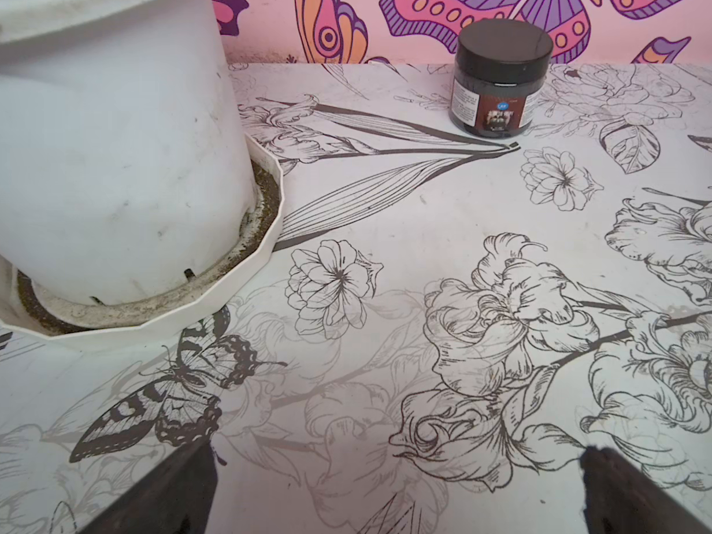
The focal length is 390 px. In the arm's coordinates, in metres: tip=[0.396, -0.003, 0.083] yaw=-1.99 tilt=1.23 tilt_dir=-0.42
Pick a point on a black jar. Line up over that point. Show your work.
Black jar: at (503, 55)
Spot straight below the gripper: (405, 529)
Error right in the picture ≈ 0.067 m
Error up in the picture ≈ 0.245 m
Picture right, in the arm's axes = (cos(yaw), sin(yaw)) = (cos(-1.99), sin(-1.99)) = (-0.407, -0.913)
Picture up, in the arm's axes = (-sin(yaw), cos(yaw)) = (0.913, -0.407)
Move = error right × picture right + error up × picture up = 0.067 × (-0.407, -0.913) + 0.245 × (0.913, -0.407) = (0.196, -0.161) m
Goal = tip + move = (0.396, -0.003) + (0.196, -0.161) = (0.592, -0.164) m
Distance to move = √(0.196² + (-0.161)²) = 0.254 m
Lined up already (within 0.02 m)? 0.254 ≥ 0.02, so no
